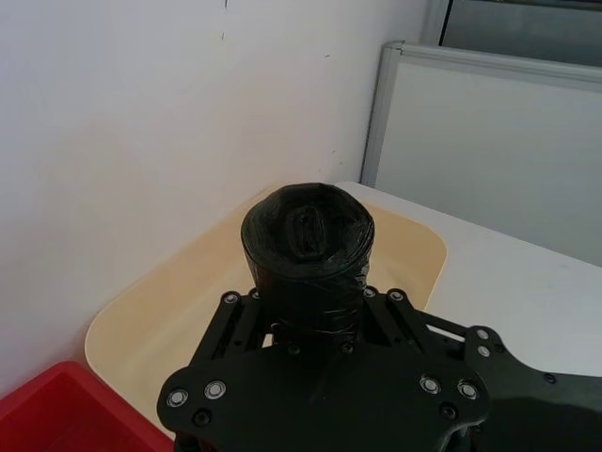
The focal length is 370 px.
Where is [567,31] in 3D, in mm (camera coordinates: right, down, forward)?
(553, -403, 758)

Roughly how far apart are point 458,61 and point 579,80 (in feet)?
0.63

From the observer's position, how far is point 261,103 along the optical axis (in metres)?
0.43

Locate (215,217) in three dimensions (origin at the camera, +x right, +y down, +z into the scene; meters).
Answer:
(-0.101, -0.011, 0.444)

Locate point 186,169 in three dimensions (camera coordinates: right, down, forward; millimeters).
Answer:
(-114, -58, 371)

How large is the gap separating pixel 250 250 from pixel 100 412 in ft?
0.79

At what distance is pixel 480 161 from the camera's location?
2.346 ft

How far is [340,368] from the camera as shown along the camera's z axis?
0.405 feet

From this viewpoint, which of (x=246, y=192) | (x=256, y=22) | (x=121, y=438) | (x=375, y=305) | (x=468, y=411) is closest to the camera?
(x=468, y=411)

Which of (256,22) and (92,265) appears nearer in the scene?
(92,265)

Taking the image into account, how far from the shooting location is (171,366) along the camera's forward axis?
0.38m

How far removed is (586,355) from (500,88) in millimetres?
448

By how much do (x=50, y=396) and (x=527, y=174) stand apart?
783 millimetres

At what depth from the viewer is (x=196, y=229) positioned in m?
0.42

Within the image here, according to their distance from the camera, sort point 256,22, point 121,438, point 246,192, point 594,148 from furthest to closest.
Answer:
point 594,148, point 246,192, point 256,22, point 121,438

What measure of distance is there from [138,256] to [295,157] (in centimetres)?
28.0

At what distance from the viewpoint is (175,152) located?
35.0 centimetres

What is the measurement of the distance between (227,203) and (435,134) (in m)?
0.47

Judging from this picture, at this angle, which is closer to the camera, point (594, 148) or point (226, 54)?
point (226, 54)

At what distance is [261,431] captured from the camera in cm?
10.2

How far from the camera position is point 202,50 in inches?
12.88

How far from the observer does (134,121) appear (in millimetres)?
299

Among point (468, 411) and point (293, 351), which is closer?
point (468, 411)
